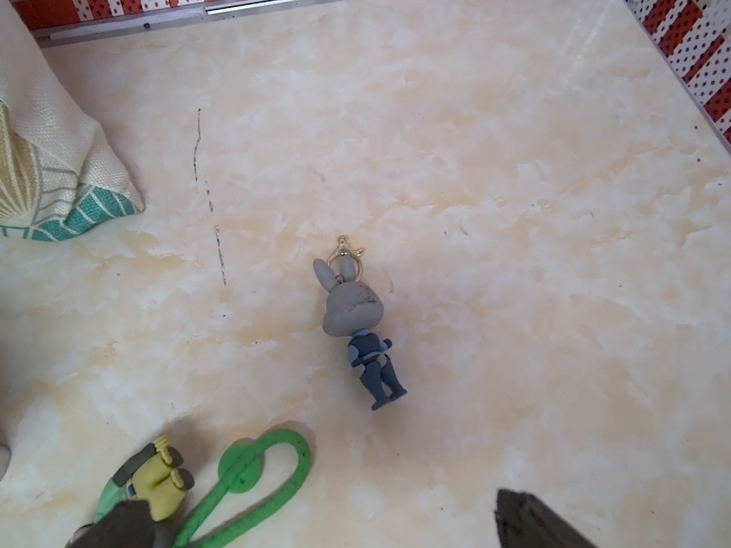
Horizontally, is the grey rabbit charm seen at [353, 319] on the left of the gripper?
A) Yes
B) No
B)

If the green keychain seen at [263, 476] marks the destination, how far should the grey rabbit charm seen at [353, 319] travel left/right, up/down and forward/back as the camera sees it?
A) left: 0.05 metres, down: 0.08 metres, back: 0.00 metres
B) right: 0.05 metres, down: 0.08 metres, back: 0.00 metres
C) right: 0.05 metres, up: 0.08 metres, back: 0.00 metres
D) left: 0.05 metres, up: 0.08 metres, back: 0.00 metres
A)

